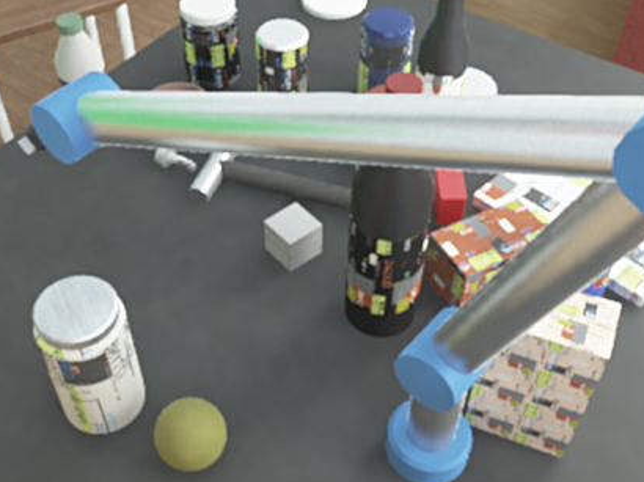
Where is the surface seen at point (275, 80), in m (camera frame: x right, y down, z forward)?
(-0.060, -0.205, 1.068)

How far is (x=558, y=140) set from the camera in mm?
448

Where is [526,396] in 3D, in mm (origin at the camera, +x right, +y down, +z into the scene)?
(180, 137, 752)

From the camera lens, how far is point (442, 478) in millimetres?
761

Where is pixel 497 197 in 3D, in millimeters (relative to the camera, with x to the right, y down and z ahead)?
(207, -52, 1008)

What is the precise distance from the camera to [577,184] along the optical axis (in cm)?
102.4

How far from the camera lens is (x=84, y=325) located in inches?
27.52

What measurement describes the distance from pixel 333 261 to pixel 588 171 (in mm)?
527

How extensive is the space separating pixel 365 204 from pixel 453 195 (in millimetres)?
242

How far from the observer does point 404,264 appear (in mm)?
803

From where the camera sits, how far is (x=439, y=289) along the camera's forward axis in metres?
0.920

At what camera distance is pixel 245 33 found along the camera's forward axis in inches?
49.71

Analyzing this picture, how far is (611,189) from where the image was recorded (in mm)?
457

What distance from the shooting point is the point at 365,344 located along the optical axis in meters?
0.879

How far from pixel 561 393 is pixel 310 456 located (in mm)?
236

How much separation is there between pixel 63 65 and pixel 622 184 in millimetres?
750
